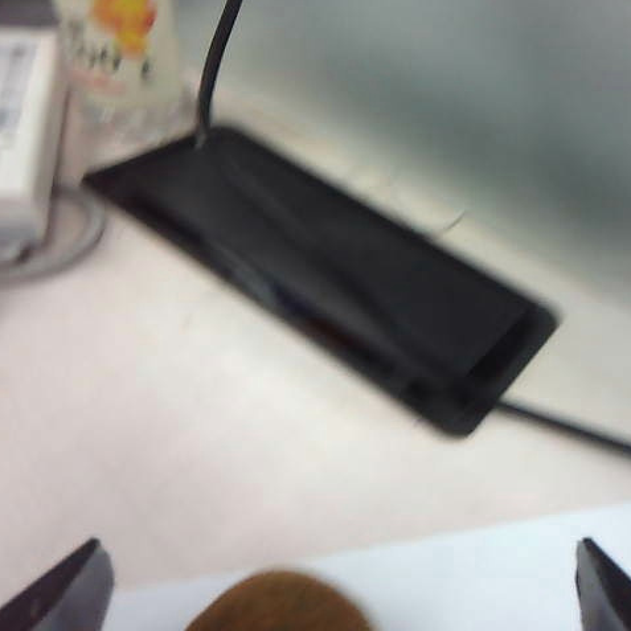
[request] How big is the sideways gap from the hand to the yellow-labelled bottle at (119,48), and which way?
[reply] Left: 153 millimeters
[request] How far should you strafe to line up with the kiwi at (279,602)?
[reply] Left: 24 millimeters
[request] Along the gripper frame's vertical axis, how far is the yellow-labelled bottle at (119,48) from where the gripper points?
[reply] Up: 30 millimeters
